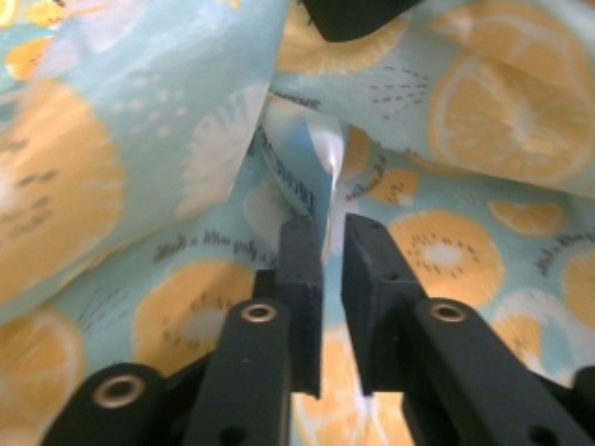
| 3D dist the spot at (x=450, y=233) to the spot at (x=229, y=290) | 9.0 cm. |
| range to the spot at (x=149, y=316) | 13.6 cm. |
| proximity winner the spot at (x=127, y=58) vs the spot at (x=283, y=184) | The spot at (x=127, y=58). |
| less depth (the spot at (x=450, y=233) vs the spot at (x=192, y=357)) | The spot at (x=192, y=357). |
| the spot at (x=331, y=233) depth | 15.7 cm. |
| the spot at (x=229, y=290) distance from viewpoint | 14.3 cm. |
